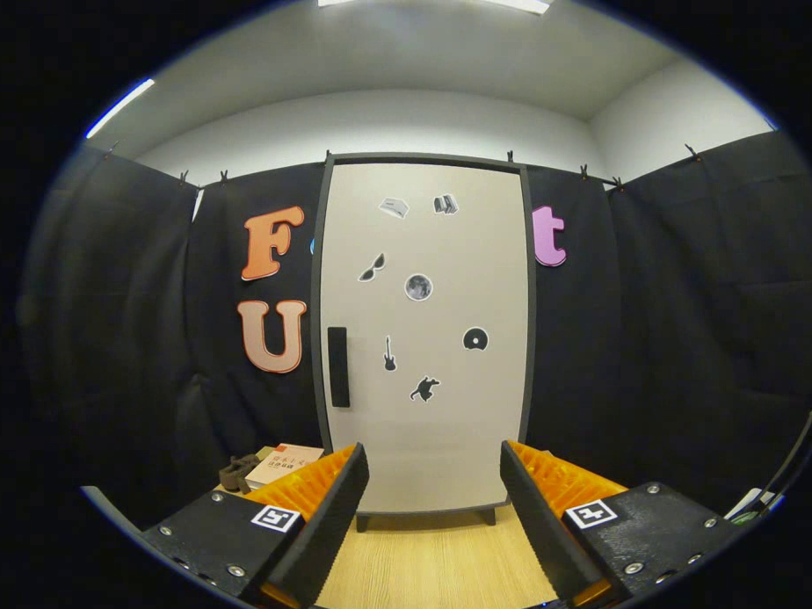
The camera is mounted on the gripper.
The shoe cabinet is how far from the camera?
[A] 0.418 metres
[B] 0.928 metres
[C] 0.623 metres
[A] 0.418 metres
The shoe cabinet — how wide is it in reality?
[A] 0.324 metres
[B] 0.551 metres
[C] 0.191 metres
[D] 0.112 metres
[A] 0.324 metres
Checking: how far is the box from my camera right now?
[A] 0.402 metres
[B] 0.616 metres
[B] 0.616 metres
Work out how far the dark shoe is from the camera's viewpoint.
[A] 0.578 metres
[B] 0.961 metres
[A] 0.578 metres
